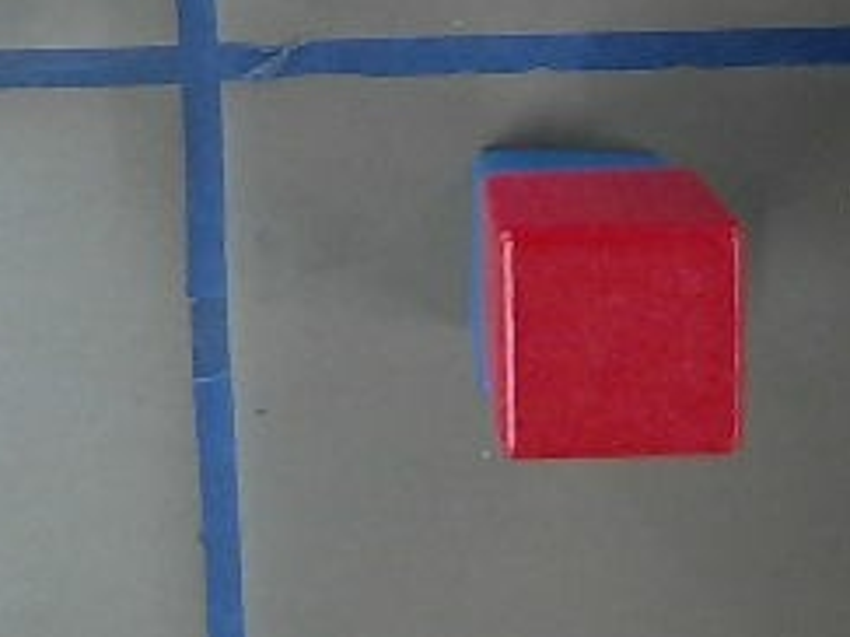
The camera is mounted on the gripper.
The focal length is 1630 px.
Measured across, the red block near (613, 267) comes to 5 centimetres.
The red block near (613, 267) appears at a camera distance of 33 centimetres.
